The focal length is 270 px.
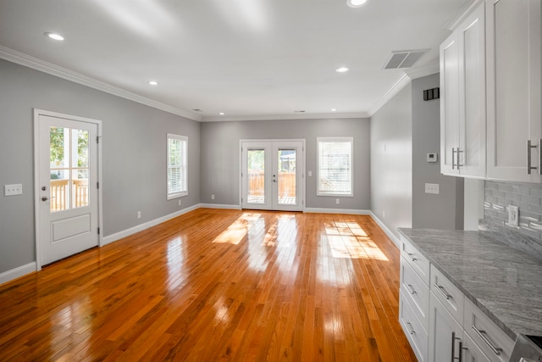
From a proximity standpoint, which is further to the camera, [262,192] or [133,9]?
[262,192]

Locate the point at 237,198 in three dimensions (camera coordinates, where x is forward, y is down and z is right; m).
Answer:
(7.95, 0.52, -0.98)

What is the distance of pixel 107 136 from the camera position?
182 inches

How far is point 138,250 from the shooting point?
4.34 m

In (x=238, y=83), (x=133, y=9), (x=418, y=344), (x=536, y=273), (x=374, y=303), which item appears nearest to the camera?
(x=536, y=273)

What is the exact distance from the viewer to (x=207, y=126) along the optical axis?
8047 mm

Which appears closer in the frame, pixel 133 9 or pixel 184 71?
pixel 133 9

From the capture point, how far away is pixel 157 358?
195 centimetres

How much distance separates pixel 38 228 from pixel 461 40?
16.1ft

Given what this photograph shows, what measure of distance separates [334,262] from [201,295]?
189 cm

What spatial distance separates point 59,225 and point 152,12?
325 cm

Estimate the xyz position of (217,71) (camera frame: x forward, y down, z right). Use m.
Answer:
(3.88, -1.56, -0.77)

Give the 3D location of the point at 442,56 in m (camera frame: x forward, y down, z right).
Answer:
(2.18, -1.00, 1.37)

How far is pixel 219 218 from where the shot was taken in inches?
267

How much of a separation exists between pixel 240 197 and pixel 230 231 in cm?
241

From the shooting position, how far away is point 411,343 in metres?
2.01

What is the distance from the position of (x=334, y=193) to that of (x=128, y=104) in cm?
529

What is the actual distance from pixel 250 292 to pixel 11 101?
3.57 metres

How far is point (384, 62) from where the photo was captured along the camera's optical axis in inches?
138

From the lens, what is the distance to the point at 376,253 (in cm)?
420

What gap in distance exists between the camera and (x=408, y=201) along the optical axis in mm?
4094

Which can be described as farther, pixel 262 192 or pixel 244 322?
pixel 262 192

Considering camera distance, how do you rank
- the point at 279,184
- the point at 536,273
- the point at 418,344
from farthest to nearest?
the point at 279,184 > the point at 418,344 > the point at 536,273
